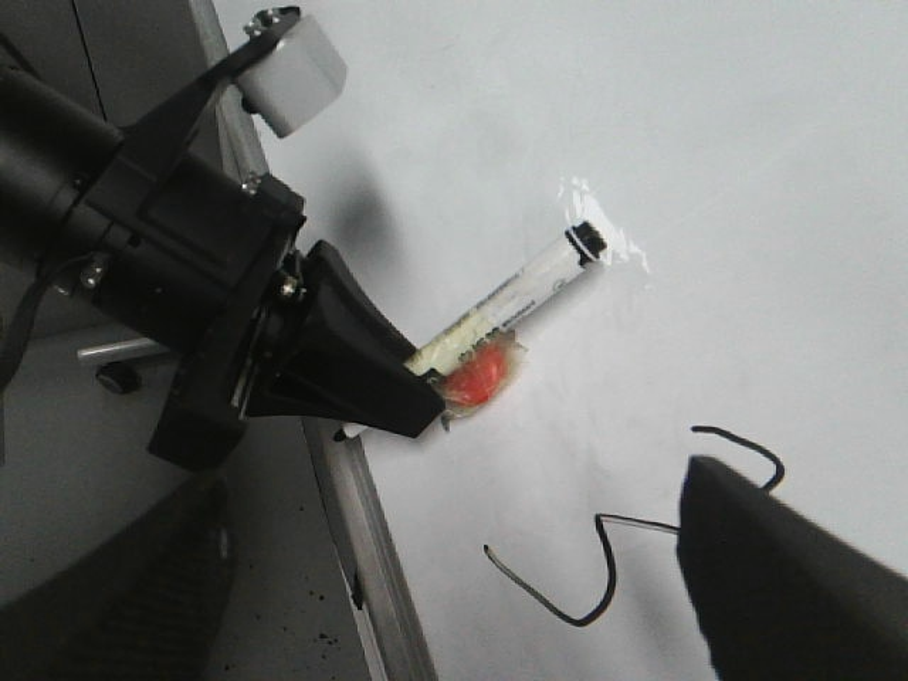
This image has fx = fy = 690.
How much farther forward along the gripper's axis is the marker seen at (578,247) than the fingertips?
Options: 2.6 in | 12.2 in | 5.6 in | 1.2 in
5.6 in
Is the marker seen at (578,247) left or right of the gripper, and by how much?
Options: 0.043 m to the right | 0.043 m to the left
0.043 m to the right
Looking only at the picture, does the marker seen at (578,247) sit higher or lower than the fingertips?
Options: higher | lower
higher
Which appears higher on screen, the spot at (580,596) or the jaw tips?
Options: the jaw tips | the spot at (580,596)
the jaw tips
